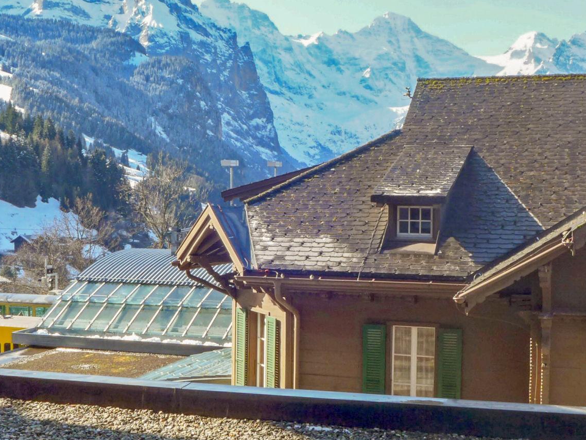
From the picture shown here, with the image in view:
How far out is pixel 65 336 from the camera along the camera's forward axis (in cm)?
2753

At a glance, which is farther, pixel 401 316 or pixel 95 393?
pixel 401 316

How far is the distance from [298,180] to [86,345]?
14.2 m

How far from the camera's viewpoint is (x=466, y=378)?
1355 cm

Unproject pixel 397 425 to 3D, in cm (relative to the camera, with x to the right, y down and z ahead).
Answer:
(110, 215, 788)

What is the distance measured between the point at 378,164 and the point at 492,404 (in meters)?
9.37

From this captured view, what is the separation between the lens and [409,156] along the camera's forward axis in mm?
15936

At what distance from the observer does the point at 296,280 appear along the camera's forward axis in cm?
1388

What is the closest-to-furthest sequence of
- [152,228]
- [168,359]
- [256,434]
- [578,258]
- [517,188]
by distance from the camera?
[256,434]
[578,258]
[517,188]
[168,359]
[152,228]

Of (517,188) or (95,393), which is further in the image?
(517,188)

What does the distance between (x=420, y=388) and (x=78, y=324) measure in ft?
58.8

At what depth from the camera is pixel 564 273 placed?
1253 centimetres

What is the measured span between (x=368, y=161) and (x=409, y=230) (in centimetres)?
288

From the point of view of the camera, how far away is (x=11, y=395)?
9.26m

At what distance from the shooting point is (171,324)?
89.8 feet

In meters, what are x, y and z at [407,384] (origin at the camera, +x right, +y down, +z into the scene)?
(2.12, 3.04, 13.83)

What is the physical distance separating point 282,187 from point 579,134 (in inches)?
260

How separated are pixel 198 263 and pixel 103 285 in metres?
15.2

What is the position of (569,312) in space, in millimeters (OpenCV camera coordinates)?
(4625, 1550, 12334)

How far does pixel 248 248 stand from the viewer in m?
15.3

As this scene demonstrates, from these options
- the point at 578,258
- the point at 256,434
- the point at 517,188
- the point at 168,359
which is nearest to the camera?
the point at 256,434

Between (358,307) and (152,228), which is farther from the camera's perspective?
(152,228)

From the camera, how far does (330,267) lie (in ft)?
46.0
